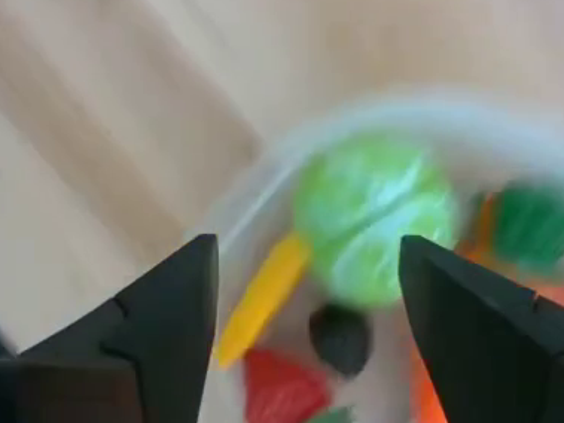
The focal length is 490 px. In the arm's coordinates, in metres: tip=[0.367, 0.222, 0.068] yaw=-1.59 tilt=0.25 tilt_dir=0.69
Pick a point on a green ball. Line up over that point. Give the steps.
Green ball: at (375, 194)
Where the gripper would land: (333, 215)
Gap right in the image ≈ 0.013 m
Gap up in the image ≈ 0.006 m
Image right, in the arm's axes = (cos(yaw), sin(yaw)) = (cos(-1.59), sin(-1.59)) = (-0.019, -1.000)
Image up, in the arm's axes = (-sin(yaw), cos(yaw)) = (1.000, -0.019)
Move = gap right * image right + gap up * image up = 0.013 * (-0.019, -1.000) + 0.006 * (1.000, -0.019) = (0.006, -0.013) m
New position = tip + move = (0.367, 0.222) + (0.006, -0.013) = (0.373, 0.209) m
Length of the move = sqrt(0.006^2 + (-0.013)^2) = 0.014 m
Already lined up (within 0.02 m)? 0.014 < 0.02, so yes
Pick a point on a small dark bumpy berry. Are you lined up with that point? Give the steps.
Small dark bumpy berry: at (340, 328)
Where the gripper would land: (333, 215)
Gap right in the image ≈ 0.003 m
Gap up in the image ≈ -0.050 m
Image right, in the arm's axes = (cos(yaw), sin(yaw)) = (cos(-1.59), sin(-1.59)) = (-0.019, -1.000)
Image up, in the arm's axes = (-sin(yaw), cos(yaw)) = (1.000, -0.019)
Move = gap right * image right + gap up * image up = 0.003 * (-0.019, -1.000) + (-0.050) * (1.000, -0.019) = (-0.050, -0.002) m
New position = tip + move = (0.367, 0.222) + (-0.050, -0.002) = (0.317, 0.220) m
Length of the move = sqrt((-0.050)^2 + (-0.002)^2) = 0.050 m
Lined up (within 0.02 m)? 0.050 >= 0.02, so no
